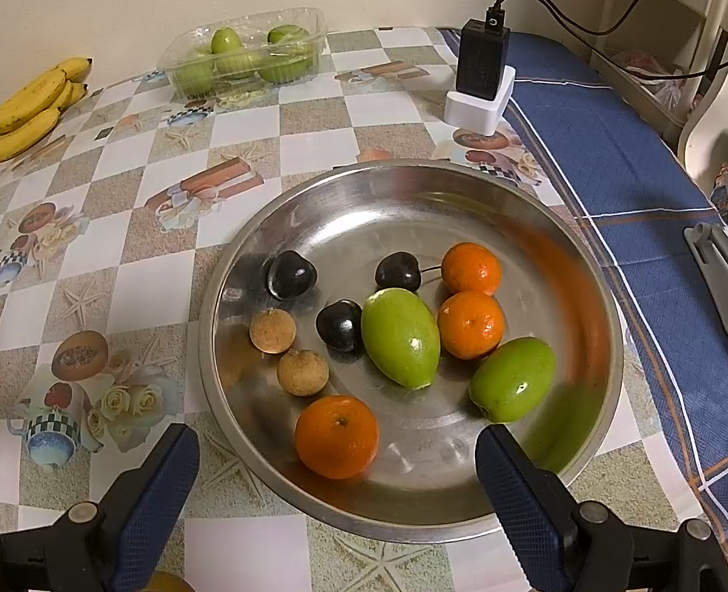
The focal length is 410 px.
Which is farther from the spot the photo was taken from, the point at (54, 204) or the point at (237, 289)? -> point at (54, 204)
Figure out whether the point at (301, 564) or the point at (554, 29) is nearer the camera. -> point at (301, 564)
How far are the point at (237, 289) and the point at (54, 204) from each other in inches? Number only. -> 10.9
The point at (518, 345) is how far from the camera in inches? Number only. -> 7.9
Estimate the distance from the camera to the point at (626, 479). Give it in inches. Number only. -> 7.2
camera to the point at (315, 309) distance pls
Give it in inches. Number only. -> 9.8
